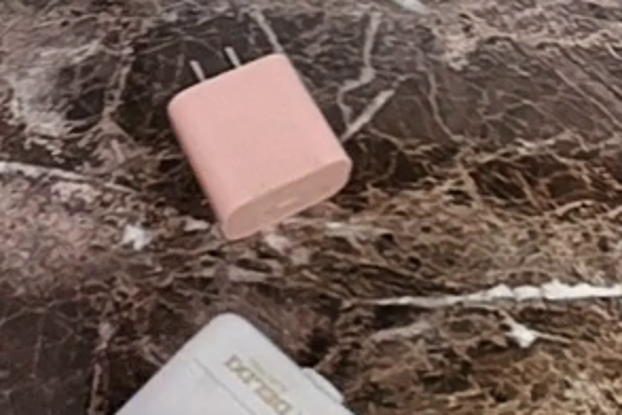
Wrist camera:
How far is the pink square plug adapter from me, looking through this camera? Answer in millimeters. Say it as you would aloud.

Two hundred eight millimetres.

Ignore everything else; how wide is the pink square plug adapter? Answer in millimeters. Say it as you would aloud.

Forty-one millimetres.

